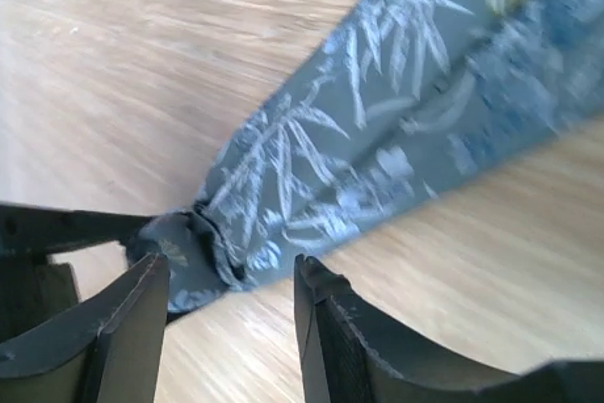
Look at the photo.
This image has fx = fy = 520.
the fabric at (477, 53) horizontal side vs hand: Right
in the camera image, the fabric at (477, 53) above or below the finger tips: Above
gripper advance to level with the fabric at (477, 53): 4 centimetres
